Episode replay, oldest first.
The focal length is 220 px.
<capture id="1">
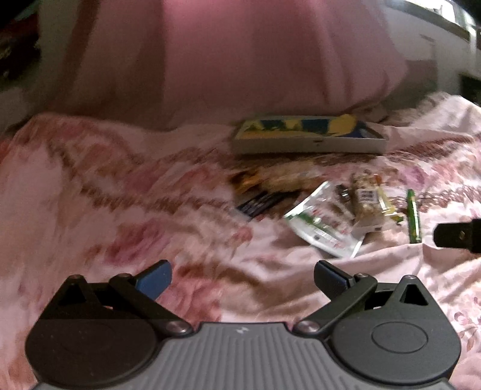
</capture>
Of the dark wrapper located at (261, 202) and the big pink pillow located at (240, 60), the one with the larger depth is the big pink pillow.
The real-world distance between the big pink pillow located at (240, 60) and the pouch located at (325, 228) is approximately 69.0 cm.
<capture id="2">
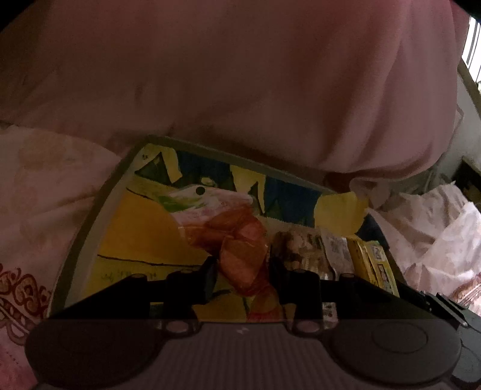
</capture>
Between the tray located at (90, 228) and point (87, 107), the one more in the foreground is the tray located at (90, 228).
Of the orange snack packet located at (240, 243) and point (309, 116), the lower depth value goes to the orange snack packet located at (240, 243).
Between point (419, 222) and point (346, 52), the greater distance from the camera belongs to point (419, 222).
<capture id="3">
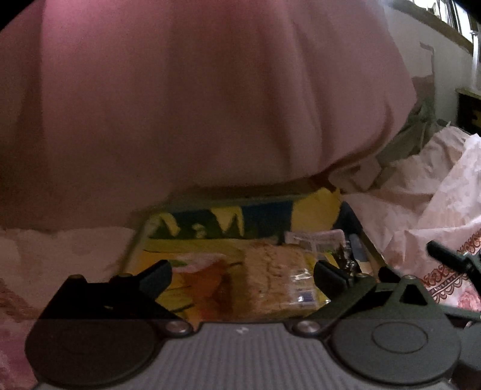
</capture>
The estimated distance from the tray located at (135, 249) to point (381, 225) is 41.4 cm.
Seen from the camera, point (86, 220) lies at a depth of 40.2 cm.
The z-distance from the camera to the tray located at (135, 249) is 32.3 cm.
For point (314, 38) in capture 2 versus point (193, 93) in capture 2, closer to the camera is point (314, 38) in capture 2.
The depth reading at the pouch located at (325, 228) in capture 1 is 26.4 cm.
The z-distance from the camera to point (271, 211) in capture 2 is 29.8 cm.
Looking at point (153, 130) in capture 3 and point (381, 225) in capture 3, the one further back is point (153, 130) in capture 3.
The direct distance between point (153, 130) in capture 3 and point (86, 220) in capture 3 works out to 25.3 cm.
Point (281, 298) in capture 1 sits 20.9 cm from the camera.
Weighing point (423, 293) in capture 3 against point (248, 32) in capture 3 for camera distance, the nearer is point (423, 293) in capture 3.
